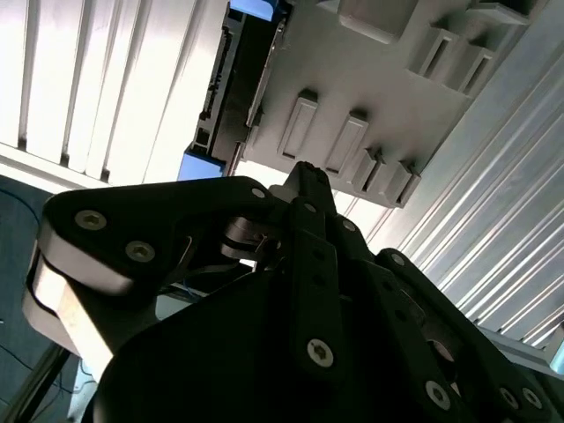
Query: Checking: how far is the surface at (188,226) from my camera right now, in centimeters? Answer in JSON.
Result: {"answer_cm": 9.4}
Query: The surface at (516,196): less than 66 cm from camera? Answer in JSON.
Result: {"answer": true}
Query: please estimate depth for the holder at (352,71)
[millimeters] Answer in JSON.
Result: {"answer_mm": 287}
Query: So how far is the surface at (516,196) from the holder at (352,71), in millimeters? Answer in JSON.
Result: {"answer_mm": 217}
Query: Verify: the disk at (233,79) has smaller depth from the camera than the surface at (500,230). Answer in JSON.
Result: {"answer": true}
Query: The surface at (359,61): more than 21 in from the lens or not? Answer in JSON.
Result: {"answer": false}
